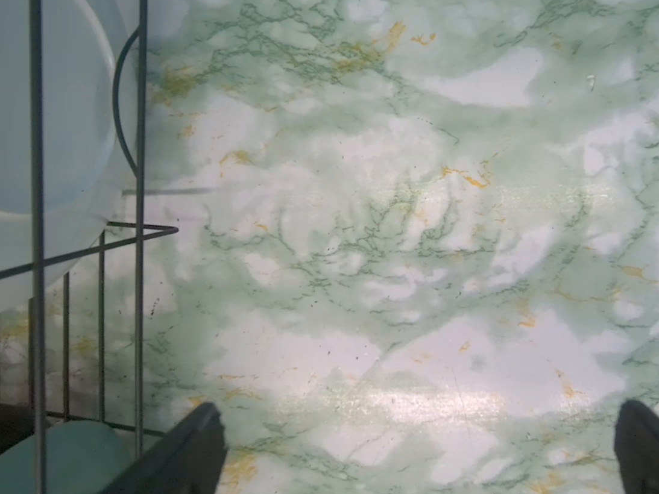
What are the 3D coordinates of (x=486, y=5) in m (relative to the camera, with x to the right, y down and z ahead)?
(0.086, -0.123, 0.197)

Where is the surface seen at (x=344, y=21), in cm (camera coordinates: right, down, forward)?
(0.9, -12.1, 22.3)

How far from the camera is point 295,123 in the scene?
0.792 ft

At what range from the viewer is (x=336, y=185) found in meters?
0.239

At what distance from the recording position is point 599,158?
19.0 centimetres

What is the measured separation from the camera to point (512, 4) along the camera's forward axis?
0.631 ft

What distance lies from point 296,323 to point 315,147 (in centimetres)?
10.0

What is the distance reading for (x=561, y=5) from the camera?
185 mm

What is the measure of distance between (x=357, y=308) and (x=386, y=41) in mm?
146

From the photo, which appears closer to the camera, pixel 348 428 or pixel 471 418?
pixel 471 418

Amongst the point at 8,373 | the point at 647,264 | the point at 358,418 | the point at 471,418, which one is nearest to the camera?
the point at 647,264

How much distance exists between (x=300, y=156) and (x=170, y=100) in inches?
3.52

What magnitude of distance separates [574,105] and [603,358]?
0.428 ft

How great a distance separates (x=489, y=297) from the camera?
220 millimetres

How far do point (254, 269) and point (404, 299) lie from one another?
93 mm

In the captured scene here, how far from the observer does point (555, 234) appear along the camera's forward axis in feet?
0.667

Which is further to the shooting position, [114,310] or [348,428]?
[114,310]

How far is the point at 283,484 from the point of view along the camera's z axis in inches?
10.96

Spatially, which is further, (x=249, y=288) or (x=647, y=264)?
(x=249, y=288)

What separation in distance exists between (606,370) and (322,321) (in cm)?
16.2

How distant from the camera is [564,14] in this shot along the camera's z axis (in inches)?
7.27

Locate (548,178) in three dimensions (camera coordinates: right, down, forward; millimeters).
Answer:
(120, -34, 200)

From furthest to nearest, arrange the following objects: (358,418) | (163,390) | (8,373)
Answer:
(8,373), (163,390), (358,418)
